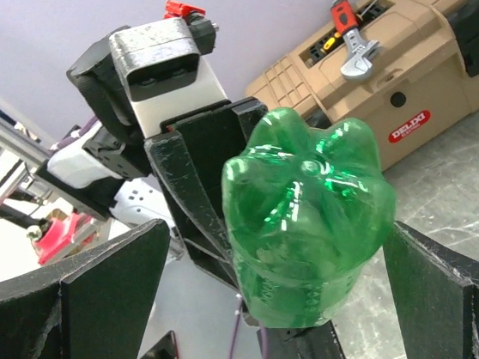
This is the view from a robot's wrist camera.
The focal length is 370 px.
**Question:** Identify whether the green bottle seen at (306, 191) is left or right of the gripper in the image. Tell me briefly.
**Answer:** right

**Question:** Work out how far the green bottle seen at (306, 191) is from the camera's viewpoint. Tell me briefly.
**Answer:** Roughly 120 mm.

